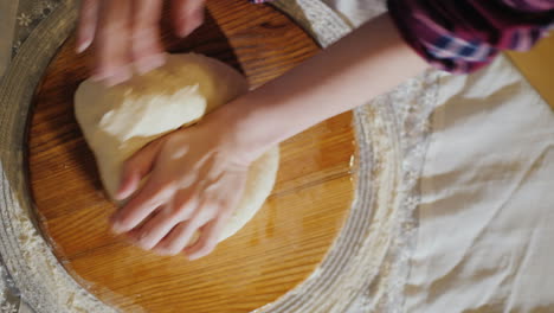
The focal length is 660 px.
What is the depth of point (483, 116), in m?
0.937
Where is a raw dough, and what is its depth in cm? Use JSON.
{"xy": [165, 115], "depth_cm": 71.5}
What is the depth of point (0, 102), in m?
0.813
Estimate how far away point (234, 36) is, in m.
0.791
